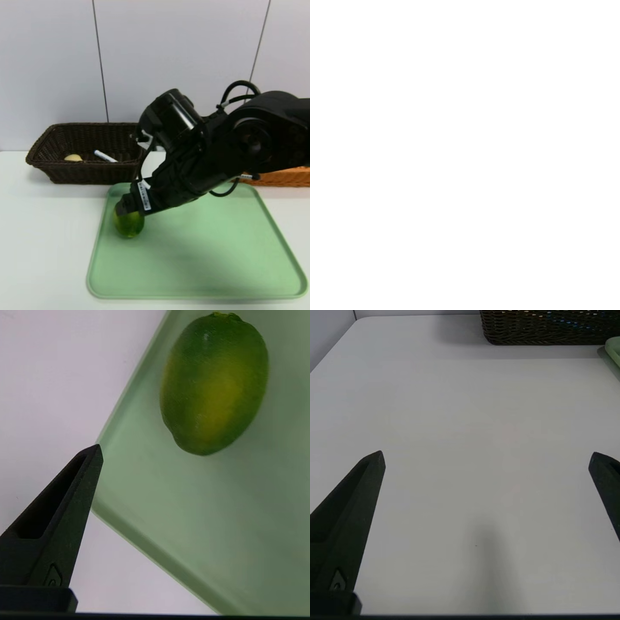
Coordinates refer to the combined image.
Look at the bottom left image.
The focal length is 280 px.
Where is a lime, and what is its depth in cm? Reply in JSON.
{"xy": [214, 383], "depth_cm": 15.3}
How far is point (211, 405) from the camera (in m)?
0.16
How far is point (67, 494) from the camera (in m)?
0.09
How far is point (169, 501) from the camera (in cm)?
23.4
